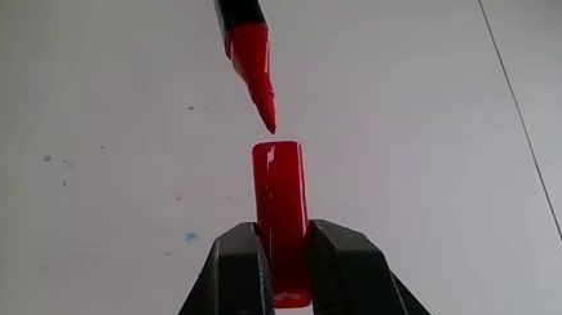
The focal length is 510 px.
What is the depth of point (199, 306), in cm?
7.2
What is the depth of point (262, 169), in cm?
10.4
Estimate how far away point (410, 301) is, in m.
0.071
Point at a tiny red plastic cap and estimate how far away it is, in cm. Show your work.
Location: (275, 159)
Edges: (276, 143), (289, 307)
Size in the image = √((289 − 276)² + (307 − 143)²) = 165 px
Actual size ≈ 3.3 cm
Distance = focal length × actual size ÷ size in the image = 510 × 3.3 ÷ 165 = 10.2 cm
